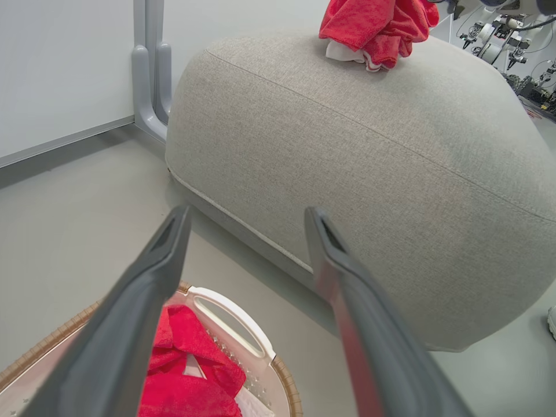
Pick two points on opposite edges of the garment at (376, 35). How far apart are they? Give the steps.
Actual size ≈ 14.6 cm
Opposite edges: (319, 35), (428, 35)
Size in the image = 428 − 319 = 109 px
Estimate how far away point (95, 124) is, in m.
0.612
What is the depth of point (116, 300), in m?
0.066
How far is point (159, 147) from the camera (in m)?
0.723
